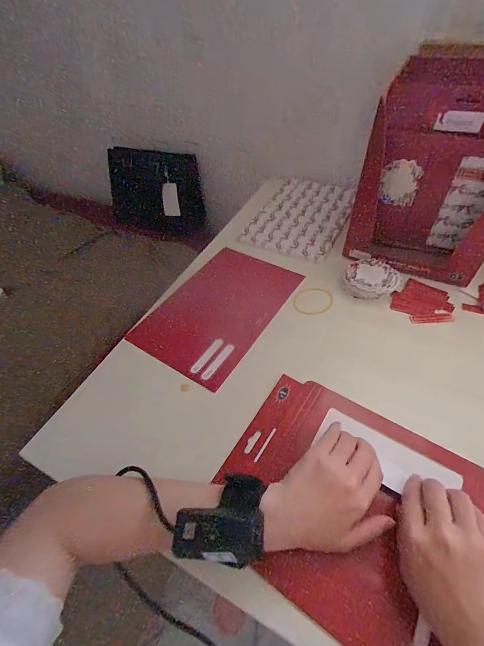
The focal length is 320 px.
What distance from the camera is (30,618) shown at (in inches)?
9.31

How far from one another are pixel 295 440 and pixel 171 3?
0.66 m

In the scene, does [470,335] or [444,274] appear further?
[444,274]

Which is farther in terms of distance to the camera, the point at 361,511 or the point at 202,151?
the point at 202,151

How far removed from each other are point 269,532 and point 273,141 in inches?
29.14

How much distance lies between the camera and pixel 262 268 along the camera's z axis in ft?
1.80

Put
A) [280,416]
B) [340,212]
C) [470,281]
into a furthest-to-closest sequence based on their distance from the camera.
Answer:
[340,212], [470,281], [280,416]

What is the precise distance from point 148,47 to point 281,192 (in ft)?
1.15

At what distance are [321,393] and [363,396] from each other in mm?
59

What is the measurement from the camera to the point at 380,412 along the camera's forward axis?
0.40 meters

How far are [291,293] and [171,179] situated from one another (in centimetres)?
37.0

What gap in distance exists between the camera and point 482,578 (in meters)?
0.23

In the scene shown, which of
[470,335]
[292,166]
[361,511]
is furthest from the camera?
[292,166]

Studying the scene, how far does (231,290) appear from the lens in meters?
0.51

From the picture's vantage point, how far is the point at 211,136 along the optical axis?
2.179 ft

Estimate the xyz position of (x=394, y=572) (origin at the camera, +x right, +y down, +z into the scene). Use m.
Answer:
(0.134, 0.220, 0.280)

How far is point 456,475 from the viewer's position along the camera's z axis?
1.088ft

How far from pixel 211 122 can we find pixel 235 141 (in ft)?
0.22

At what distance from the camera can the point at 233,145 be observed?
0.70 m

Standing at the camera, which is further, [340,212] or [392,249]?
[340,212]

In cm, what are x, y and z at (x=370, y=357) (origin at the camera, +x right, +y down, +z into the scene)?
(18.1, 4.8, 44.6)

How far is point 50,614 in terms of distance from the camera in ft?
0.80

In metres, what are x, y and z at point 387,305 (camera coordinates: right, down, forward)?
(0.223, -0.027, 0.488)
